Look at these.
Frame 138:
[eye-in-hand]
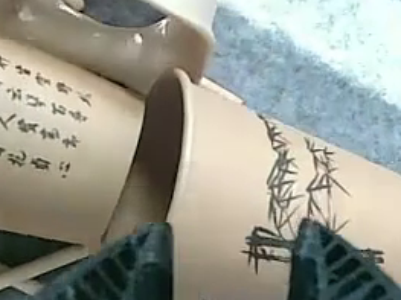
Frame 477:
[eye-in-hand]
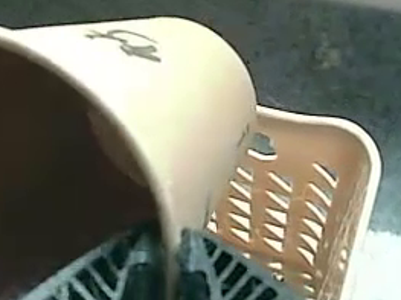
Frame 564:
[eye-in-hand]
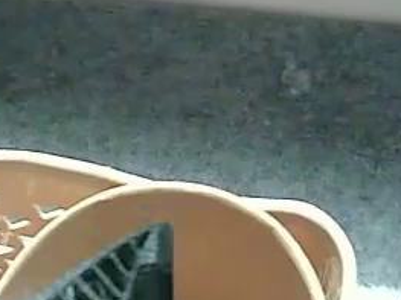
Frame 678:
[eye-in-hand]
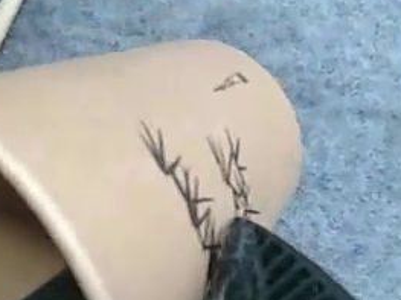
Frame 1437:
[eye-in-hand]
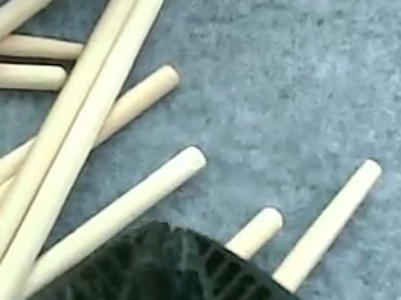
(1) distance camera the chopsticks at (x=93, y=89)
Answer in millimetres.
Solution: 152 millimetres
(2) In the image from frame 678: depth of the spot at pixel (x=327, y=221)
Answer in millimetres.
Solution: 193 millimetres
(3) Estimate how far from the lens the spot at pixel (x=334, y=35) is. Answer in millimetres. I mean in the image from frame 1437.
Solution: 166 millimetres
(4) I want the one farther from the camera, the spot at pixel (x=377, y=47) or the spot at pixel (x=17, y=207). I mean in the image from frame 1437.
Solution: the spot at pixel (x=377, y=47)
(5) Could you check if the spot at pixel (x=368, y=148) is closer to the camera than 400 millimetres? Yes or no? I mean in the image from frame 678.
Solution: yes
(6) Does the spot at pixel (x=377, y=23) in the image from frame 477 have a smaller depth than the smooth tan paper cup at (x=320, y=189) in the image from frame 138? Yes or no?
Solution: no
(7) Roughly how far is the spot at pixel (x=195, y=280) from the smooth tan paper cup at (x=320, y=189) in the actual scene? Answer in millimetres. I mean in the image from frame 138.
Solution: 45 millimetres
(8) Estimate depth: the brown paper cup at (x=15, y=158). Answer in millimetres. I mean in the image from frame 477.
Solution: 182 millimetres
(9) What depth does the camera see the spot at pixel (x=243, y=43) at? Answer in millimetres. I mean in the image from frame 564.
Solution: 383 millimetres
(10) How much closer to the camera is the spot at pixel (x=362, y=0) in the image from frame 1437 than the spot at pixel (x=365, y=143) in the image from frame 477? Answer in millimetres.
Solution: 44 millimetres
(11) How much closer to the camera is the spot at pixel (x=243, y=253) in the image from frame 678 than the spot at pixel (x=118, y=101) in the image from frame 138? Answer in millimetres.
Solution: 96 millimetres
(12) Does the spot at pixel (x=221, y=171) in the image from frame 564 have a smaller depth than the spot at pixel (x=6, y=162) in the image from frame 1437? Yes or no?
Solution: no
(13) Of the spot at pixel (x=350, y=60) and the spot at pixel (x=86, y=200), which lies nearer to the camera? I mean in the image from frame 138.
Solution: the spot at pixel (x=86, y=200)
